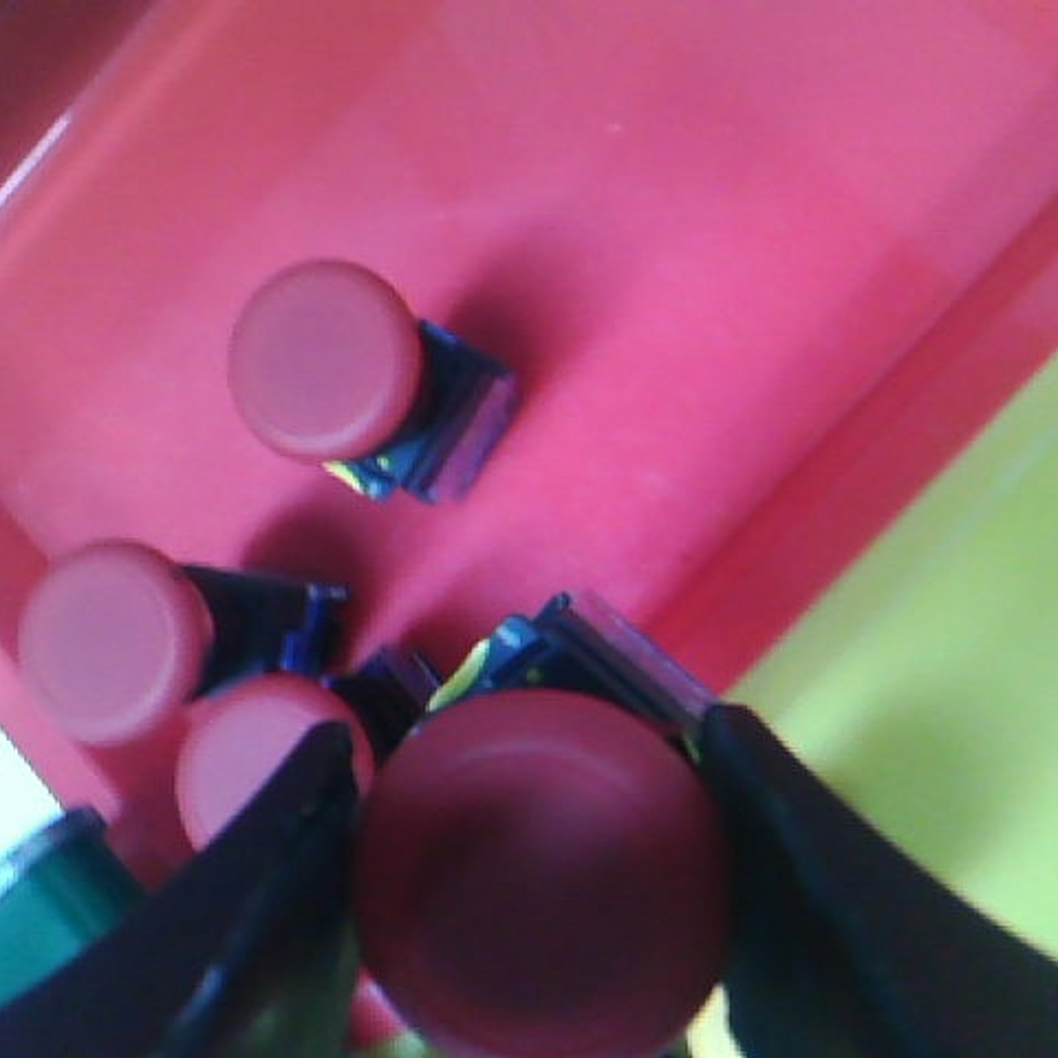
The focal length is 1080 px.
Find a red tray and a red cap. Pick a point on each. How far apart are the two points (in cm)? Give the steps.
Red tray: pixel (770, 243), depth ≈ 26.1 cm
Red cap: pixel (543, 893), depth ≈ 9.3 cm
Offset in the image plane ≈ 11.2 cm
Depth offset = 26.1 - 9.3 = 16.8 cm
Total distance = √(offset in the image plane² + depth offset²) = √(11.2² + 16.8²) = 20.2 cm
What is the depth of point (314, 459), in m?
0.21
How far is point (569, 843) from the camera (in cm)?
9.3
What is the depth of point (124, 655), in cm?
20.8
